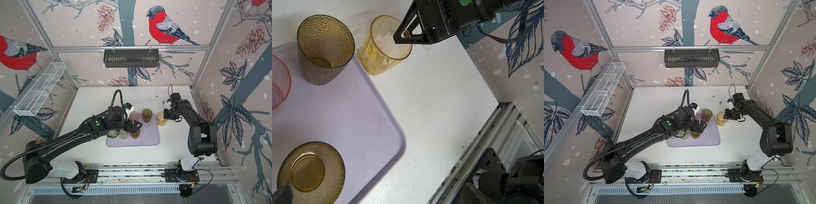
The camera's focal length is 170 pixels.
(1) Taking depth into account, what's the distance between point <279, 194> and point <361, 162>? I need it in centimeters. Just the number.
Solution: 23.3
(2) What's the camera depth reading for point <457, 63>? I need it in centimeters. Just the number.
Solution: 53.9
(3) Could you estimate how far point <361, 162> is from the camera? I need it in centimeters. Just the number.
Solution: 30.0
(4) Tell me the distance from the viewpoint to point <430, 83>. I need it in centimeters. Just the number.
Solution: 45.2
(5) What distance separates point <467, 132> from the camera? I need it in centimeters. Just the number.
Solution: 48.1
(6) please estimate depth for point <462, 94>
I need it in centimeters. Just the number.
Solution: 51.3
